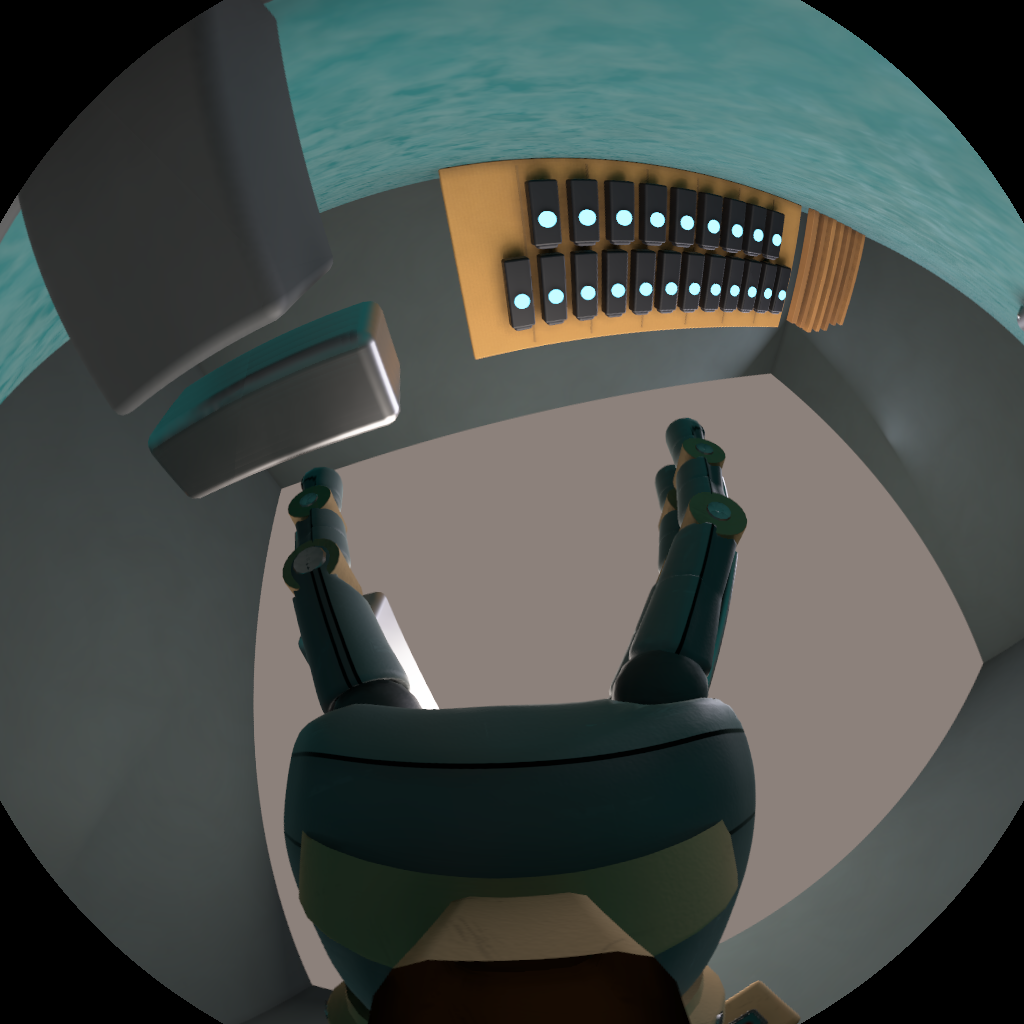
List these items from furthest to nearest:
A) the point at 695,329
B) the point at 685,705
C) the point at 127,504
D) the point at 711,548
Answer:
the point at 695,329 > the point at 127,504 > the point at 711,548 > the point at 685,705

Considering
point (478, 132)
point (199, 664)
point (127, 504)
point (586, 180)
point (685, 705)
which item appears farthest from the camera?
point (199, 664)

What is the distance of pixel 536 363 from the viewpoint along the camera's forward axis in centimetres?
230.9

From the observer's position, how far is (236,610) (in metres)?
1.59

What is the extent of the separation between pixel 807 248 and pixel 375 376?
1.78 m

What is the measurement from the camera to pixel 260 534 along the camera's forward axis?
205.7 cm

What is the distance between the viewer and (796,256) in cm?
179.4

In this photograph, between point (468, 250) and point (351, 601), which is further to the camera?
point (468, 250)

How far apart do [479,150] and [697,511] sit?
0.76 metres

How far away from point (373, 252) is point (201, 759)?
106.17 inches

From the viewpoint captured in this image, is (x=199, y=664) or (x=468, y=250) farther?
(x=199, y=664)

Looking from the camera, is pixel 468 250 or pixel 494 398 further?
pixel 494 398

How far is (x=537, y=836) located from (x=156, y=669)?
1.87 m

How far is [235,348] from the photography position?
156.3cm

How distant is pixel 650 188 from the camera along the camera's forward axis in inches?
26.06

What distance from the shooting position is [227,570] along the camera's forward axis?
160.7 centimetres

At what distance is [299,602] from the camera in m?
0.07

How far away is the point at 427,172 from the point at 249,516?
2275 mm

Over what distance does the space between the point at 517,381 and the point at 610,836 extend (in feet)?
8.36

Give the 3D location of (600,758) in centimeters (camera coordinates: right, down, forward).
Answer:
(1.0, 2.7, 3.2)

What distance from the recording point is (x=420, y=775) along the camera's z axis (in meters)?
0.03

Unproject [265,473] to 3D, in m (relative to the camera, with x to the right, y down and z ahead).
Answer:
(-1.912, -0.299, 2.279)

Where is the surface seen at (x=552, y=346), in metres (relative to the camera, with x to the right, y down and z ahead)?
(0.277, -1.131, 2.232)
